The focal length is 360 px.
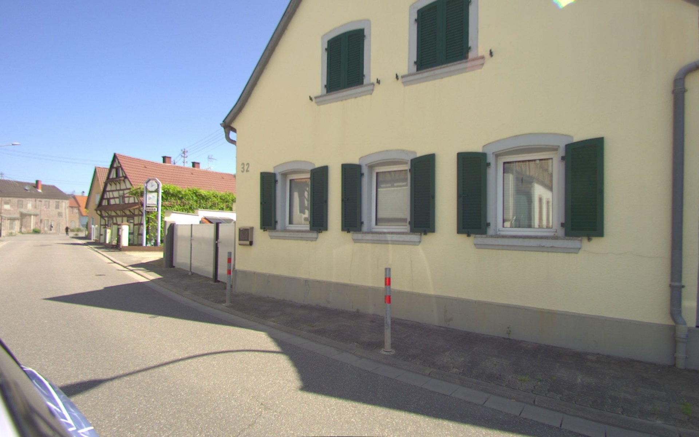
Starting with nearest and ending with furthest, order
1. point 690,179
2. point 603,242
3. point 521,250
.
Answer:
point 690,179, point 603,242, point 521,250

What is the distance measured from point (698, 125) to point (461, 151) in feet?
8.41

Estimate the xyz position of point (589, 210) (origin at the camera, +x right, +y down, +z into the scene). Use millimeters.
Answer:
(3062, -81, 4521)

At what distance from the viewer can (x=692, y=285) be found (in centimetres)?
396

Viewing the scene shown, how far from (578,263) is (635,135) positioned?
1.60m

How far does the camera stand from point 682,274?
402 cm

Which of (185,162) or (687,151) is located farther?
(185,162)

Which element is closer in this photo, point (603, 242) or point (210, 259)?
point (603, 242)

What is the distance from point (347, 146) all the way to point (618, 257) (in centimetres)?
432

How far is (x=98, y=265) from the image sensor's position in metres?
11.7

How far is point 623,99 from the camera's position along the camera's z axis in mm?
4343

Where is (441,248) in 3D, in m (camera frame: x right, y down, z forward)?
(1.49, 0.47, 5.58)

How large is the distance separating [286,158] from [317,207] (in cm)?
130

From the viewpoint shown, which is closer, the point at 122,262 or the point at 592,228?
the point at 592,228

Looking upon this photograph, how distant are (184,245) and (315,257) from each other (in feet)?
22.8

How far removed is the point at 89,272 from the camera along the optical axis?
10030 millimetres

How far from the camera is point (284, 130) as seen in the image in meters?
7.51

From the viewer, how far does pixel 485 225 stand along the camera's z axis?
5.19 metres

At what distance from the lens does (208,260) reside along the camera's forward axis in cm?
1015

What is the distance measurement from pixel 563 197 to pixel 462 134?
1606 mm

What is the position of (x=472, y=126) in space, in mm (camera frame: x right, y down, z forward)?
(1888, -1306, 5360)

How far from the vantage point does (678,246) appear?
13.3ft

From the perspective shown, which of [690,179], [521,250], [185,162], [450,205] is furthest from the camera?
[185,162]
